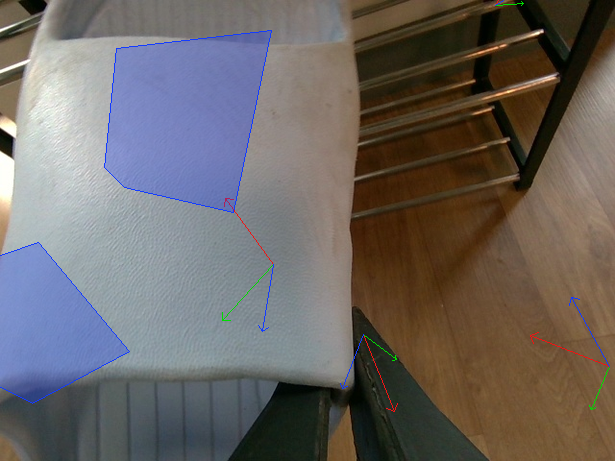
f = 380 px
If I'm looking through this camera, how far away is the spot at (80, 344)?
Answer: ~0.063 meters.
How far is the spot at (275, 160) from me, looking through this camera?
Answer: ~0.077 meters.
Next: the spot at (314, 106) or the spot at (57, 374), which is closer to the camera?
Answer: The spot at (57, 374).
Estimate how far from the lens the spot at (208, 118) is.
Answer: ~0.078 meters.
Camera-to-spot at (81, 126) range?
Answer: ~0.077 meters.
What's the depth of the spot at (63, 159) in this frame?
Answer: ~0.075 meters.
